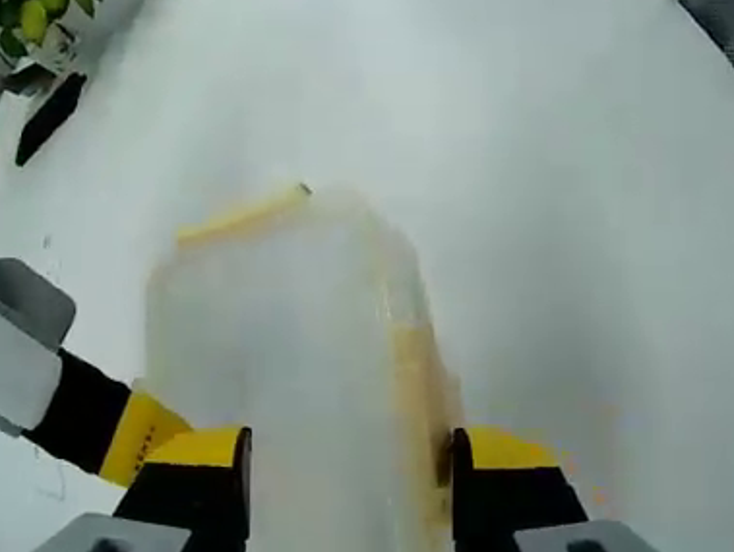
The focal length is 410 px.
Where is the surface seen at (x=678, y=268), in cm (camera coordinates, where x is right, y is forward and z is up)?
(14.8, 15.4, 0.0)

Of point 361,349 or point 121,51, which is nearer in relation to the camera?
point 361,349

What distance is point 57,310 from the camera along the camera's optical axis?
3.38 inches

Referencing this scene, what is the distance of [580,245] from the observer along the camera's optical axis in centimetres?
17.5

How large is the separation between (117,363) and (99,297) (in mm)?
62

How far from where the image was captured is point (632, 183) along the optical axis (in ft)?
0.56

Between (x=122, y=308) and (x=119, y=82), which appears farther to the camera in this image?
(x=119, y=82)

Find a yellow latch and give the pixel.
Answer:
[248,215]

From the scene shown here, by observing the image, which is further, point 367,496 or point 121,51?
point 121,51

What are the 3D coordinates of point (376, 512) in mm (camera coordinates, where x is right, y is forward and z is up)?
(5, 175, -115)

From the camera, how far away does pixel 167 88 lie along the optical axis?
0.32m

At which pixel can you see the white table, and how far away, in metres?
[554, 128], 0.192 metres

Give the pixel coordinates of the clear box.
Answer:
(293, 403)

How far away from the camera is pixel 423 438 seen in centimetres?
17.9

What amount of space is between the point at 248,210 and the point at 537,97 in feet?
0.61

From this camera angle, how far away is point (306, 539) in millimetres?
182

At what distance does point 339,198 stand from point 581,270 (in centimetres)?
13.3

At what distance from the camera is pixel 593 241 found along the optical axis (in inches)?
6.80

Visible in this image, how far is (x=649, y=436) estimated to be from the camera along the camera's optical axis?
14.2 centimetres

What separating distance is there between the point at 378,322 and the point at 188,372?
0.12 m
